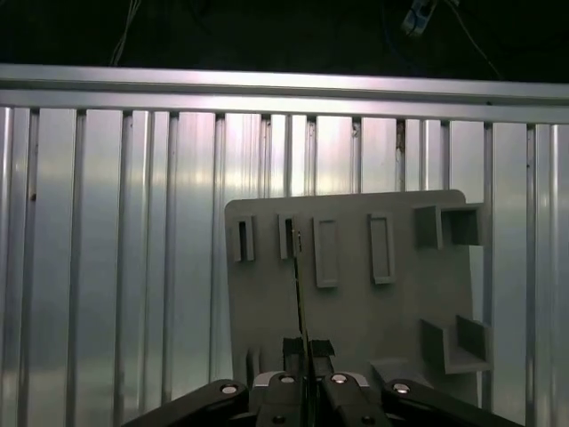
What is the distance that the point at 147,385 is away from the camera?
295mm

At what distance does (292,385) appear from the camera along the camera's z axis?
0.111 meters

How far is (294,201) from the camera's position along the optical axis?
11.65 inches

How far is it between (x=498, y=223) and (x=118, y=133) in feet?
1.123

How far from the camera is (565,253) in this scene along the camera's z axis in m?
0.312

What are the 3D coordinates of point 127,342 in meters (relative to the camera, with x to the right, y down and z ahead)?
(-0.131, 0.104, 0.295)

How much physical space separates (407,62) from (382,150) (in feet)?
3.271

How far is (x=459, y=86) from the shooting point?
310 millimetres

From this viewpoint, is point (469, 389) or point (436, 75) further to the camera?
point (436, 75)

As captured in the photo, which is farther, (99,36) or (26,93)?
(99,36)

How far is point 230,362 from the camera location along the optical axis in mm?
298

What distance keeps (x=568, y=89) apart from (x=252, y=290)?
13.06 inches

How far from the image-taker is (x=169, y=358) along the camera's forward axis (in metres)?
0.296

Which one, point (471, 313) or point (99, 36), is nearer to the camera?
point (471, 313)

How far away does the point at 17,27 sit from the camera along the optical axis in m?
1.106

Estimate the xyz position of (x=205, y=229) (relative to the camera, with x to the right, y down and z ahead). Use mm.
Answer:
(-66, 9, 302)

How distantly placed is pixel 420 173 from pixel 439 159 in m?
0.022

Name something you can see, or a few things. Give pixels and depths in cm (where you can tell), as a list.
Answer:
- plate (373, 311): 29.4 cm
- ram (300, 285)
